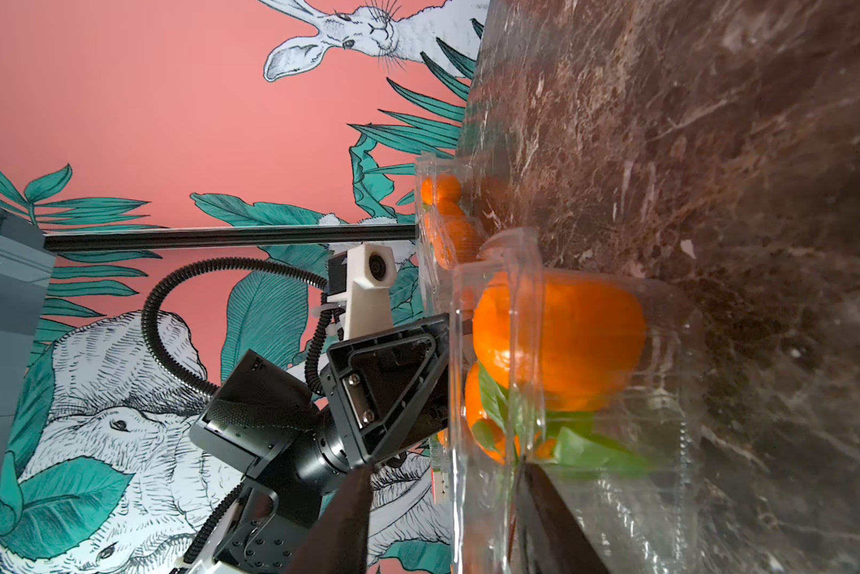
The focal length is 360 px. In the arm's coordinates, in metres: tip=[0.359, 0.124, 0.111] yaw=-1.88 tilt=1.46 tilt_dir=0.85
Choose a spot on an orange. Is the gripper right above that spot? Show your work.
Orange: at (440, 188)
Where the gripper would land: (787, 458)
Gap right in the picture ≈ -0.422 m
Gap up in the picture ≈ 0.140 m
Picture right, in the arm's axes = (cos(yaw), sin(yaw)) = (cos(-1.88), sin(-1.88)) = (-0.304, -0.953)
Picture up, in the arm's axes = (-sin(yaw), cos(yaw)) = (0.953, -0.304)
Move = gap right * picture right + gap up * picture up = -0.422 * (-0.304, -0.953) + 0.140 * (0.953, -0.304) = (0.262, 0.360) m
Goal = tip + move = (0.359, 0.124) + (0.262, 0.360) = (0.621, 0.484) m
Length of the move = sqrt(0.262^2 + 0.360^2) = 0.445 m
Lined up (within 0.02 m)? 0.445 >= 0.02, so no
